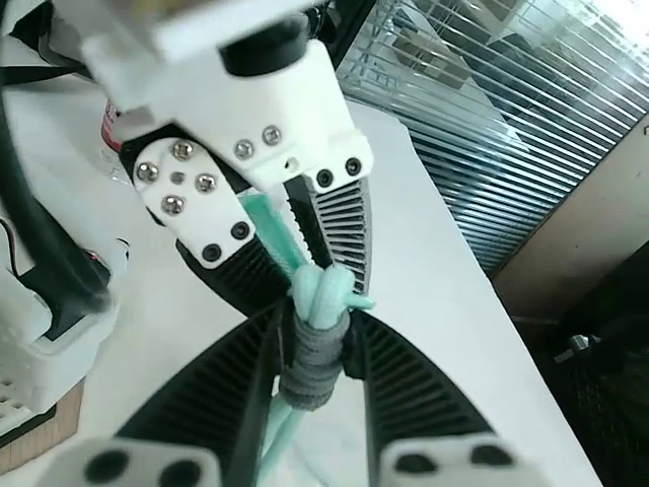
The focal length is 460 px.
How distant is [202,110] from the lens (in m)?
0.127

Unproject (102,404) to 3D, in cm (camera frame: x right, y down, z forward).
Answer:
(-15.1, 10.5, 30.1)

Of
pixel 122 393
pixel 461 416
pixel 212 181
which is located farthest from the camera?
pixel 122 393

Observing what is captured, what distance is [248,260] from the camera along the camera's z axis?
161 millimetres

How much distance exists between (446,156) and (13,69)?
0.870 metres

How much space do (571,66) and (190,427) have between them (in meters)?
1.109

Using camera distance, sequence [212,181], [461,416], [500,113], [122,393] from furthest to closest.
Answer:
[500,113], [122,393], [212,181], [461,416]

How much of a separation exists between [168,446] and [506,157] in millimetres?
1180

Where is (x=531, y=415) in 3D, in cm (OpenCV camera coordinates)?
(21.8, 18.9, 50.5)

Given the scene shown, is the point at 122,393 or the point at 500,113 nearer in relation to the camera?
the point at 122,393

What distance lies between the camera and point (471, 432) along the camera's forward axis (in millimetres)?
87

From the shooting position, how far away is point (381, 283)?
0.519 m

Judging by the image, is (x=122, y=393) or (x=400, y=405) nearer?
(x=400, y=405)

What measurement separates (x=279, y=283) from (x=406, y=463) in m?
0.102

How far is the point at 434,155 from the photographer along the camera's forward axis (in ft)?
3.496

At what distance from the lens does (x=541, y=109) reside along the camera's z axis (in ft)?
3.431

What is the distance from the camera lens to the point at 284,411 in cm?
13.9

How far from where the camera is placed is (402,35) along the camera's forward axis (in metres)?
0.825

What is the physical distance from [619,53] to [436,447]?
3.775 feet

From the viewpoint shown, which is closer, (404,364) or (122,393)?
(404,364)

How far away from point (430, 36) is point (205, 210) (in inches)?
32.39

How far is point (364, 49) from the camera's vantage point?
2.655ft

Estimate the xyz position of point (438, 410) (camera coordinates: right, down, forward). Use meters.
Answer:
(0.021, 0.033, 0.091)
